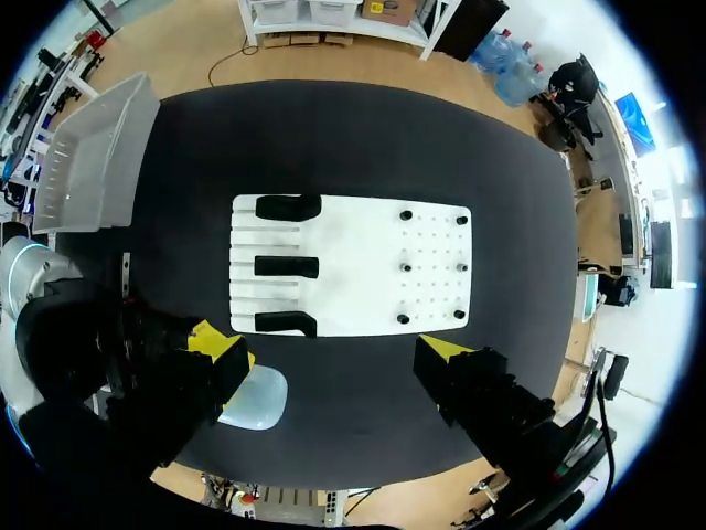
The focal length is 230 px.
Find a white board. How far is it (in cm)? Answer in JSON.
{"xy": [359, 237], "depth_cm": 25.7}
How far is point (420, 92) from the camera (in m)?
1.074
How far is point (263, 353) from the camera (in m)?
0.252
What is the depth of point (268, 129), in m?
0.255
